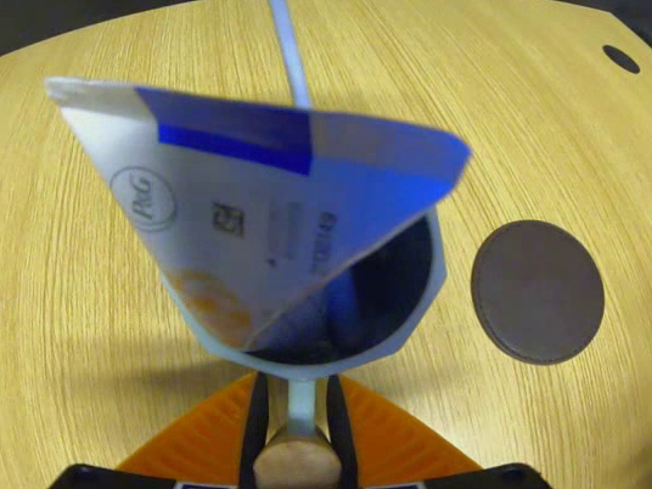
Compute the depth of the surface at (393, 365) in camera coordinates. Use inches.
Around 8.0 in.
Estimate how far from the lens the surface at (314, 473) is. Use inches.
It's 3.4 in away.
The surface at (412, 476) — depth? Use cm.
It's roughly 8.2 cm from the lens.
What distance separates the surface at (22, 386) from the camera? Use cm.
Approximately 17.5 cm.
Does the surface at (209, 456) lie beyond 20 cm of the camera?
No
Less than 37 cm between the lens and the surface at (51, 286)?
Yes
